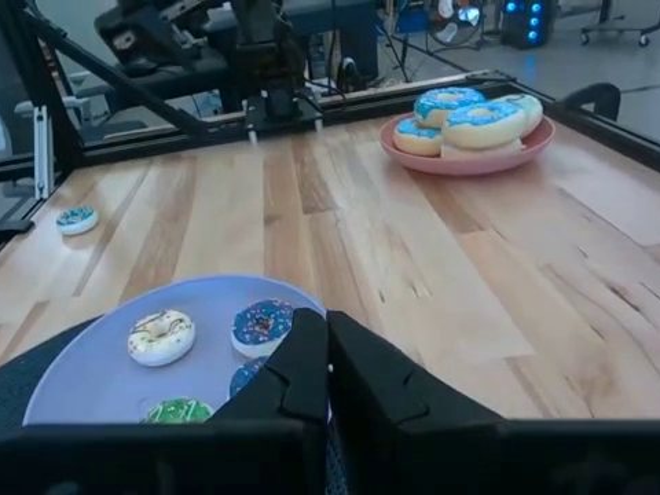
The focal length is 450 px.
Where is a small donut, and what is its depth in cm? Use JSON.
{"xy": [487, 124], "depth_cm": 44.7}
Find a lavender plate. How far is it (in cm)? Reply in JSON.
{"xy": [95, 389], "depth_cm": 29.4}
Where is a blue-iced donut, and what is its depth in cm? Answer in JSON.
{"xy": [263, 322], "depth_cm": 30.7}
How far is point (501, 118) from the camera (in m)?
0.452
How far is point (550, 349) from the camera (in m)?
0.279
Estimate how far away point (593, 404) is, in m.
0.243
